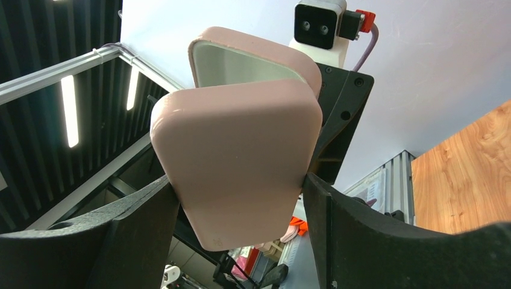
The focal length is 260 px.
Would the case go between two walls 9 centimeters apart? Write 1 for yes and 0 for no.
=> 1
Work out how long the case is.
=> Approximately 11.9 centimeters
What's the range from the camera to the case?
=> Approximately 10.2 centimeters
